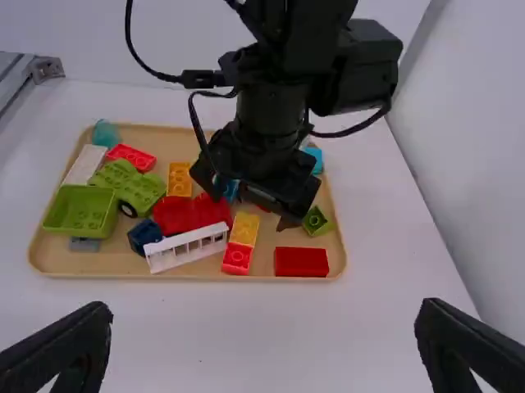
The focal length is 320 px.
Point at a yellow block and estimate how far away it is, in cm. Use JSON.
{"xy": [244, 228], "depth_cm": 40.8}
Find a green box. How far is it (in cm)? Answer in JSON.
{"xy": [83, 212], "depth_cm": 39.0}
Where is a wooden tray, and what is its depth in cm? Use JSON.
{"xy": [52, 258], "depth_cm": 36.8}
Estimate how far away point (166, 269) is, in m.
0.379
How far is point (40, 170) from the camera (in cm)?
44.9
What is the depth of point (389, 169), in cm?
56.8
